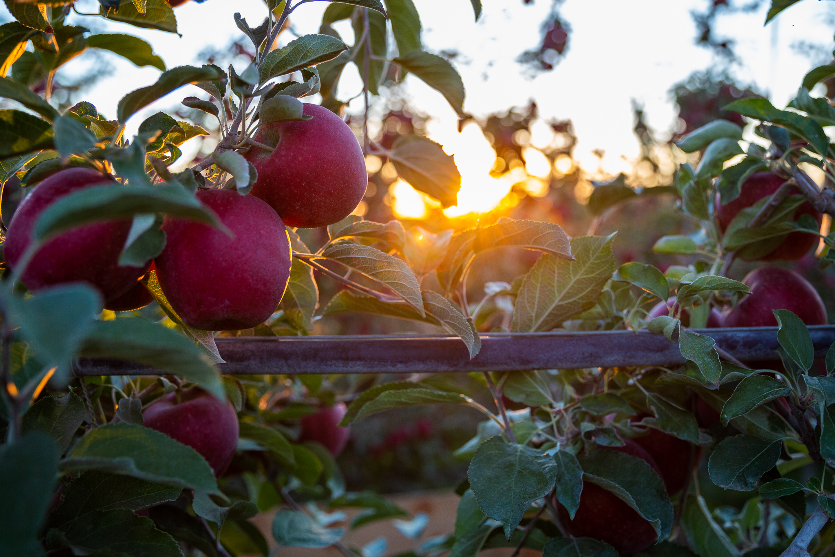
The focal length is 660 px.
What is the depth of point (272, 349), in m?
0.422
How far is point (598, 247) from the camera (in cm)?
48.6
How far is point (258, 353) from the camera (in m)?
0.422
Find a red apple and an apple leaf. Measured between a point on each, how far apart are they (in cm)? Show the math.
Red apple: at (225, 263), depth ≈ 33.8 cm
Apple leaf: at (141, 457), depth ≈ 30.1 cm
Difference in the image plane ≈ 9.4 cm
Depth difference = 33.8 - 30.1 = 3.7 cm
Distance = √(difference in the image plane² + depth difference²) = √(9.4² + 3.7²) = 10.1 cm
